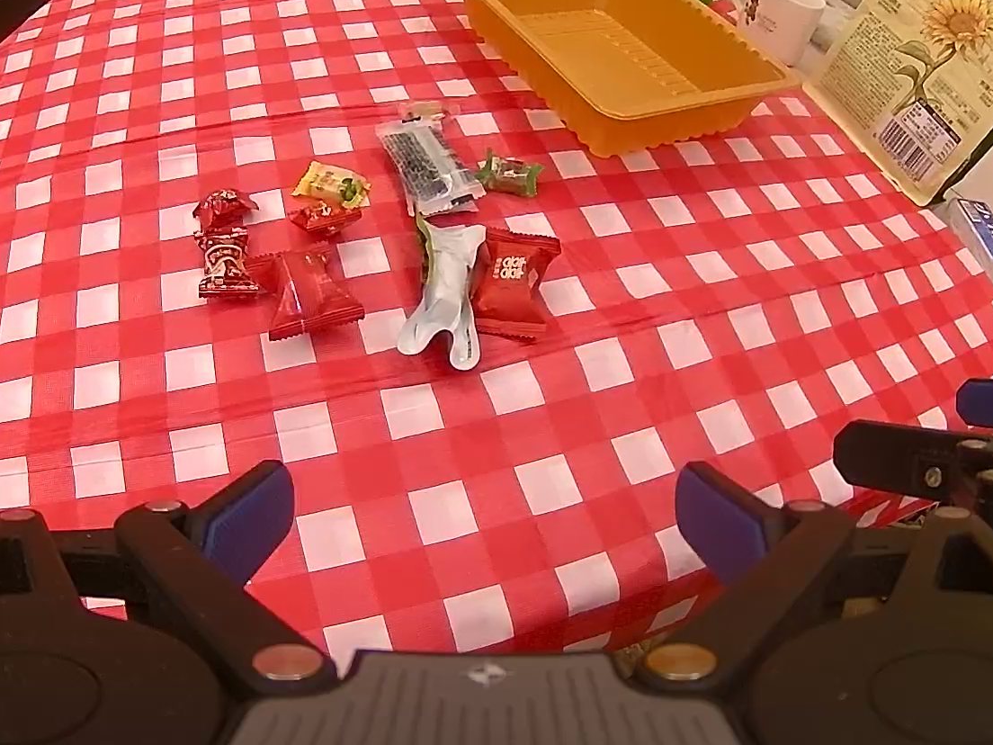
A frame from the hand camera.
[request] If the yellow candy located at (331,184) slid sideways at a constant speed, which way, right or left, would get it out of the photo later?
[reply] Right.
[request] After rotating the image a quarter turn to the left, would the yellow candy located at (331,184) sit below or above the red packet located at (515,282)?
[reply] Below.
